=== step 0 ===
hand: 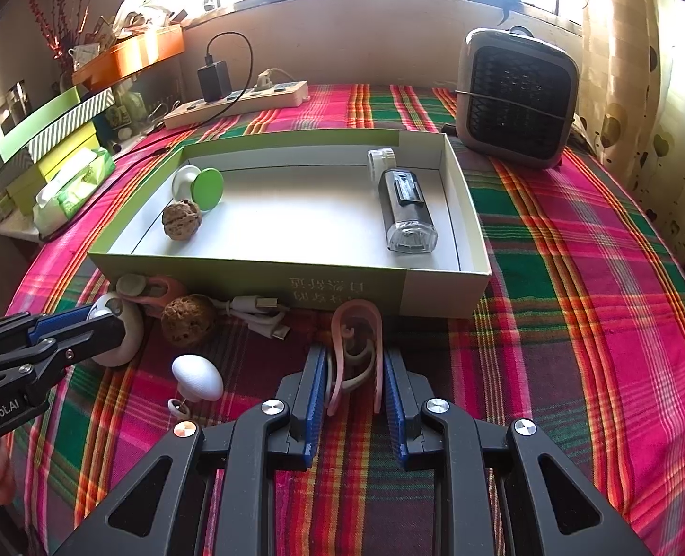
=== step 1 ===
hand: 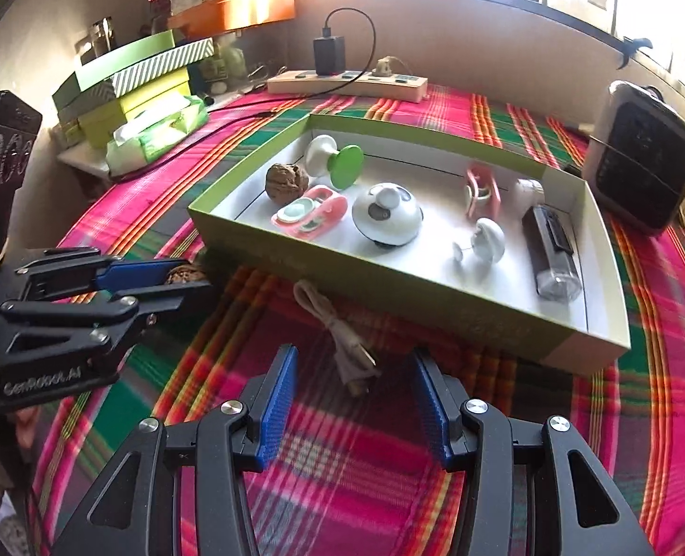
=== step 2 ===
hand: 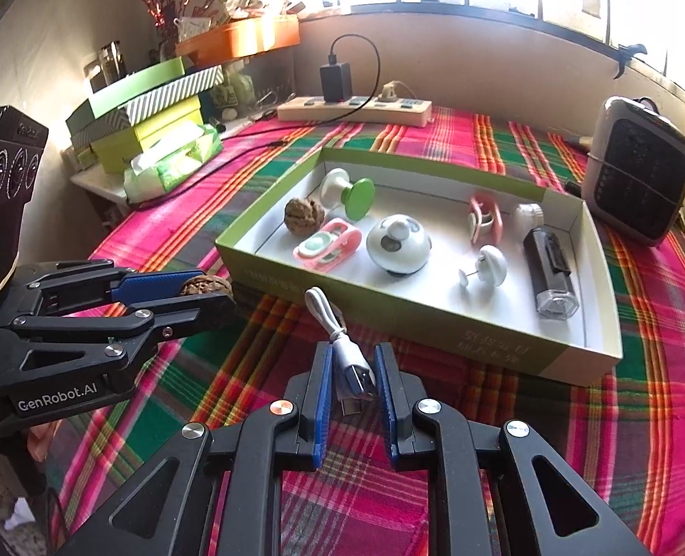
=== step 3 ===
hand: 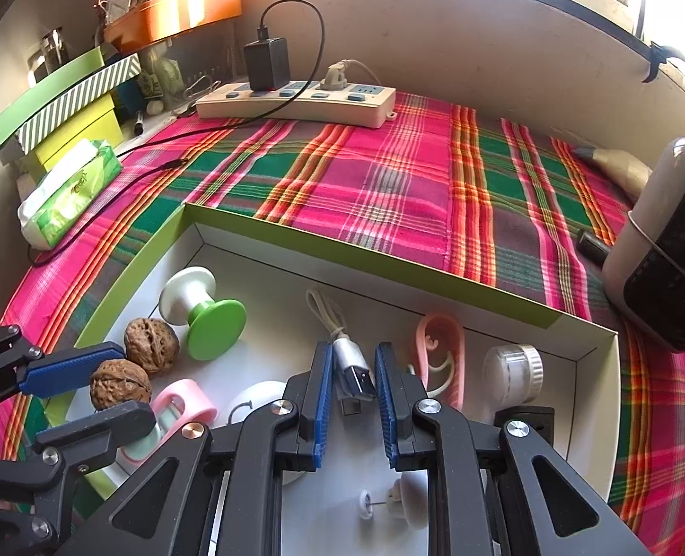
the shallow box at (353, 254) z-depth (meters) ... 0.124
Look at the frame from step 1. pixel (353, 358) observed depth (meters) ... 0.120
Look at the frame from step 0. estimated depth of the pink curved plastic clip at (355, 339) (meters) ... 0.129
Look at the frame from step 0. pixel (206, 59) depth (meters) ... 0.341
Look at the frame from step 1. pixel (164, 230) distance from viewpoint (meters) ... 0.196
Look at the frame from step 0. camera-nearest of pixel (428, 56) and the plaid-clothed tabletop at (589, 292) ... plaid-clothed tabletop at (589, 292)
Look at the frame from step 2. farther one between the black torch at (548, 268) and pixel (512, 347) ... black torch at (548, 268)
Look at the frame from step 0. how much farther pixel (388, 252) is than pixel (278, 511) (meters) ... 0.081
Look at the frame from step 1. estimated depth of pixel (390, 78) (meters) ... 0.352
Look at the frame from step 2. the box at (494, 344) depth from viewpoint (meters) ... 0.121
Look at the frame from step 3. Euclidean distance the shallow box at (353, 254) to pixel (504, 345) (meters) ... 0.076
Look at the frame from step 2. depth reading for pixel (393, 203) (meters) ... 0.234
